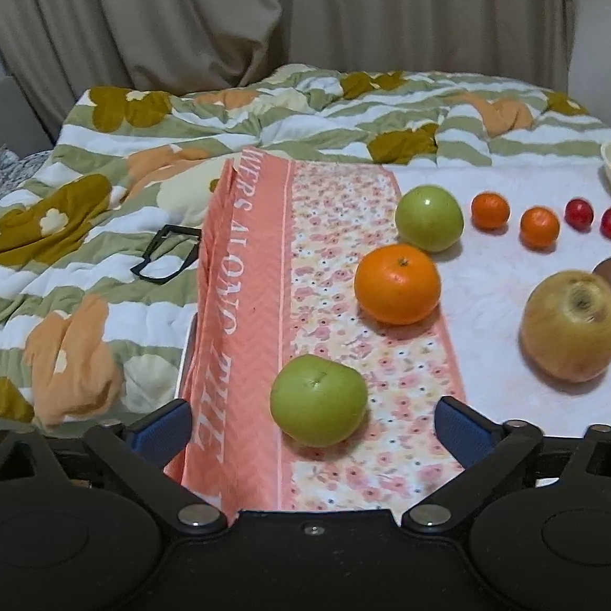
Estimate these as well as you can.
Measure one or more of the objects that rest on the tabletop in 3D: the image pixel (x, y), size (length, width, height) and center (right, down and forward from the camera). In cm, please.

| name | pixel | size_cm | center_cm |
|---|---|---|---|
| green apple | [318, 402] | [4.6, 4.1, 4.5] | [0.8, 5.8, 20.8] |
| orange fruit | [395, 284] | [5.5, 4.0, 4.3] | [6.1, -0.8, 25.8] |

